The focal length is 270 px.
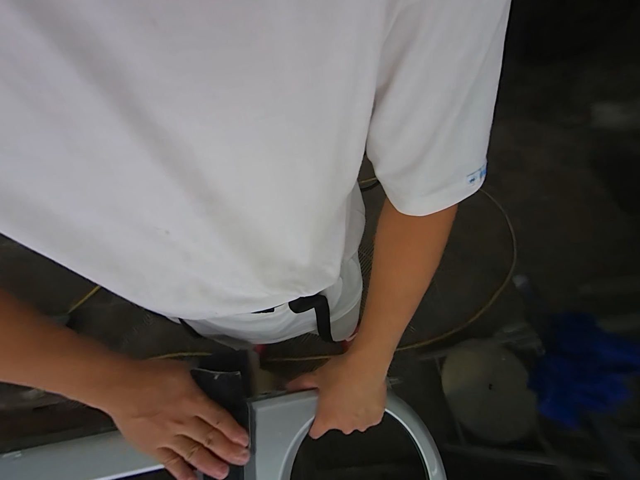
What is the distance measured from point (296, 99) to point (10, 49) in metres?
0.122

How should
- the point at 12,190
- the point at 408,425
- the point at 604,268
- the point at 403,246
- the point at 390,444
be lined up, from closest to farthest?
the point at 12,190
the point at 403,246
the point at 408,425
the point at 390,444
the point at 604,268

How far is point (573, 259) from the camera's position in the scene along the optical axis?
127.2 cm

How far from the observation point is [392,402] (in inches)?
14.83

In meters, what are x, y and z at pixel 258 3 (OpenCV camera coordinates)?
(-0.026, -0.100, 0.114)

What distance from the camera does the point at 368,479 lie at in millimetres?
896

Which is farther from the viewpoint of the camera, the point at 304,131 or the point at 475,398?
the point at 475,398

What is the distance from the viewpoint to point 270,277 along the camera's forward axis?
283mm

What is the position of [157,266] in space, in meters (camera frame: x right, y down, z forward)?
(-0.154, 0.025, 0.255)

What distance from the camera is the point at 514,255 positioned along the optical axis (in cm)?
133.2

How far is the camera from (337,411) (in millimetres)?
333

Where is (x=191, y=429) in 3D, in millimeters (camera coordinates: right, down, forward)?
(-151, 222, 316)

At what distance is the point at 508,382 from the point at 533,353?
0.672ft

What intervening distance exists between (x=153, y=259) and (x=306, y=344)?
3.360 ft

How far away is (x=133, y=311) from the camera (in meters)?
1.184

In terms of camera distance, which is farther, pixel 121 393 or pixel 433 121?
pixel 121 393

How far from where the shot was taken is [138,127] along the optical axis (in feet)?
0.469

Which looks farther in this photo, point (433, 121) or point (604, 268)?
point (604, 268)

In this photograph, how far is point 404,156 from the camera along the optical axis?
0.232 meters

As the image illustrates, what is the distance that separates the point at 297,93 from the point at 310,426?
0.379 m

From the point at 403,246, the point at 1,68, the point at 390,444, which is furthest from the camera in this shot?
the point at 390,444

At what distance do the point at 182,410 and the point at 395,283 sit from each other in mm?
290

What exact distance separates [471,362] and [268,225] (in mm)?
1085
